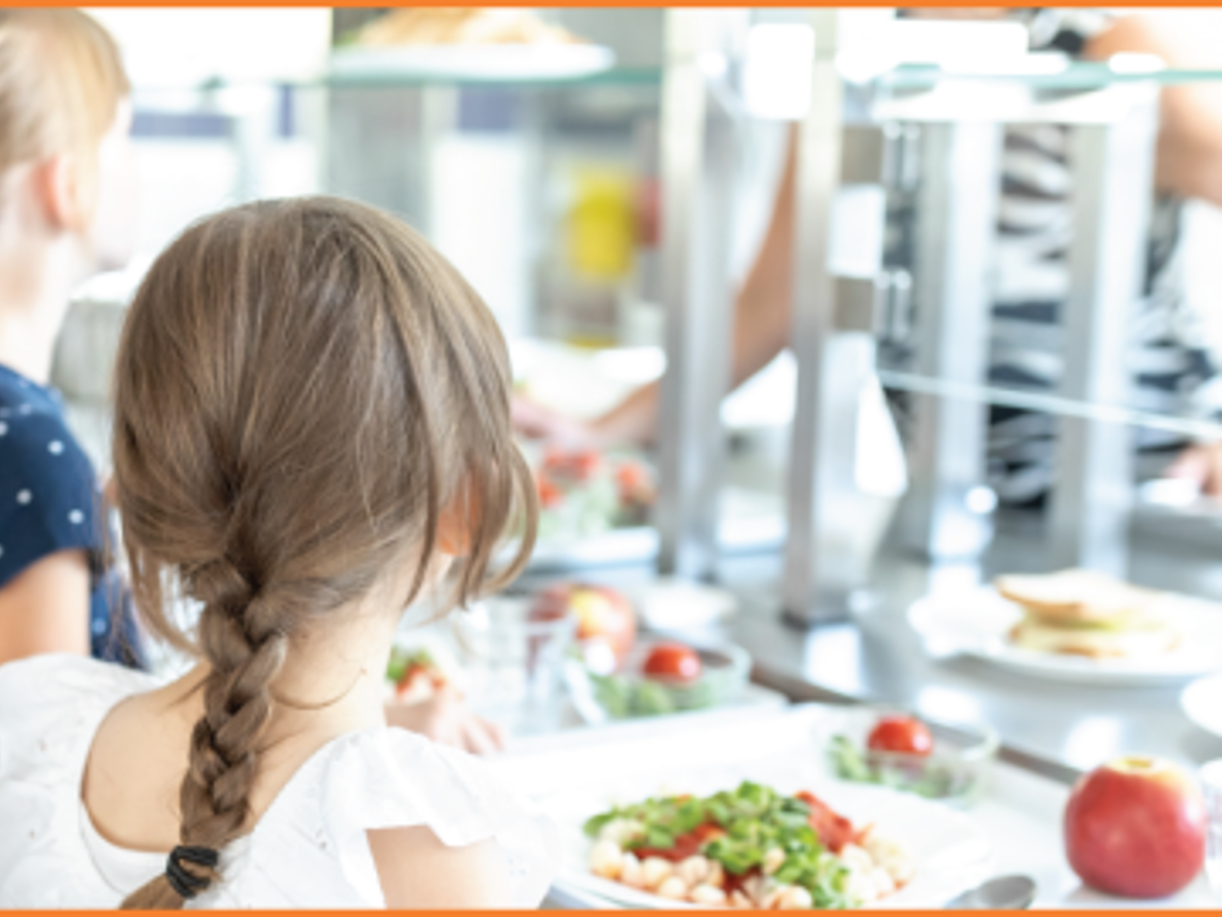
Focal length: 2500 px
Q: How far does point [66, 66] lie from the point of view of this shot?
A: about 1.45 meters
Q: How far does the white plate at pixel [857, 803] lie from the point of view of this shot?
A: about 1.35 meters
Q: How far does the plate of salad at pixel [779, 850] lie from the point of view of this shot?
A: about 1.25 meters
Q: How far does point [473, 789] lie from the point of view of this shot?
A: about 1.13 meters
Q: How far does point [313, 446] lie from the point of view of this shot?
A: about 1.10 meters
Q: How far does point [558, 759] lie from the point of view of this shot?
A: about 1.42 meters
Q: Please determine how far apart the plate of salad at pixel [779, 850] and the white plate at pixel [857, 803] are.
A: about 0.11 meters
Q: Report the point-to-point distance between point [66, 66] and point [558, 759].
A: about 0.49 meters
